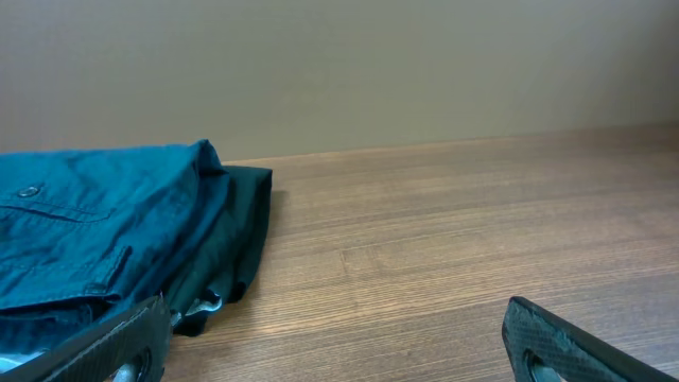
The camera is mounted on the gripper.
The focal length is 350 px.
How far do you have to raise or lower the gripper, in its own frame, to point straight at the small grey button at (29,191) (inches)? Down: 2.2 in.
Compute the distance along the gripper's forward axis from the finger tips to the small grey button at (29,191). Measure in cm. 19.0 cm.
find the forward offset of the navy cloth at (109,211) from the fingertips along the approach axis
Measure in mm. 181 mm.
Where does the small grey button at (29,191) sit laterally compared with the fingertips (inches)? Left: 10.5 in.
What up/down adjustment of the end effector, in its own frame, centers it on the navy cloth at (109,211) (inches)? Down: 2.7 in.
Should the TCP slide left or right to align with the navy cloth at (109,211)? Left.
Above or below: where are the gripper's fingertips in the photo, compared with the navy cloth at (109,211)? Below.
